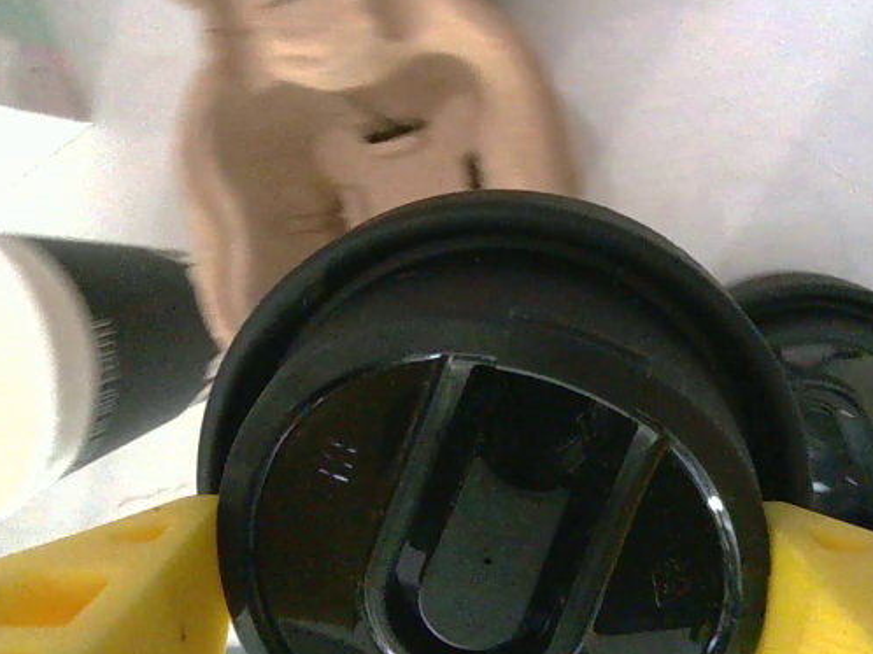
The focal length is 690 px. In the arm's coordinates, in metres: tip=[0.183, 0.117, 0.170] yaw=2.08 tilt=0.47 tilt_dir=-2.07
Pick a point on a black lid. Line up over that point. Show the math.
Black lid: at (484, 467)
Spot straight below the gripper: (490, 537)
Gap right in the picture: about 0.002 m
Gap up in the picture: about 0.015 m
Picture right, in the arm's axes = (cos(yaw), sin(yaw)) = (cos(2.08), sin(2.08)) = (-0.487, 0.873)
Picture up, in the arm's axes = (-sin(yaw), cos(yaw)) = (-0.873, -0.487)
Move = gap right * picture right + gap up * picture up = 0.002 * (-0.487, 0.873) + 0.015 * (-0.873, -0.487) = (-0.014, -0.006) m
Target = tip + move = (0.183, 0.117) + (-0.014, -0.006) = (0.169, 0.111) m
Distance to move = sqrt((-0.014)^2 + (-0.006)^2) = 0.015 m
Lined up to begin with (within 0.02 m)? 0.015 < 0.02, so yes
